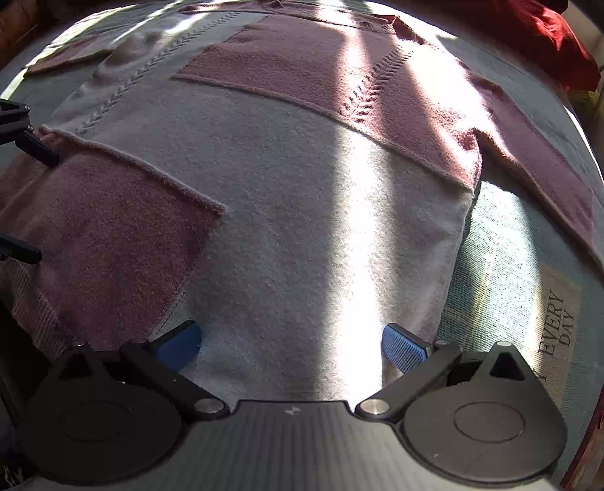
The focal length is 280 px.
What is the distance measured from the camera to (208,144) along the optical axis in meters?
0.180

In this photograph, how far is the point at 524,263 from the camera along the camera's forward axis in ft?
0.536

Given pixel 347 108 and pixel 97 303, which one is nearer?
pixel 97 303

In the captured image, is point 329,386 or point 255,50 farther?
point 255,50

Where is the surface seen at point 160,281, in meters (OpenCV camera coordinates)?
(-0.077, 0.013, 0.151)

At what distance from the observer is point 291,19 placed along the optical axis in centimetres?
26.6

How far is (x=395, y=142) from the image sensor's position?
18.5cm

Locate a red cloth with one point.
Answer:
[536, 41]

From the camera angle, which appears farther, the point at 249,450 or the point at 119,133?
the point at 119,133

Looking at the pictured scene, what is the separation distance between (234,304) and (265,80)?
0.186 meters

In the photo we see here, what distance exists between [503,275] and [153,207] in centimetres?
24.5

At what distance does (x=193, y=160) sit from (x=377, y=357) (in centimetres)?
16.9

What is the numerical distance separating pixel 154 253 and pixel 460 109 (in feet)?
0.928

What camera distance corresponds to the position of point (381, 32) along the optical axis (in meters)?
0.261

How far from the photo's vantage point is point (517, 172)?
0.185 meters

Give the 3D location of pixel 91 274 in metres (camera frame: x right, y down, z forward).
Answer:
(-0.132, 0.010, 0.149)

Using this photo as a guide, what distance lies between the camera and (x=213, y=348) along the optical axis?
0.141 meters

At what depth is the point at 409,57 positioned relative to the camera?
9.51 inches
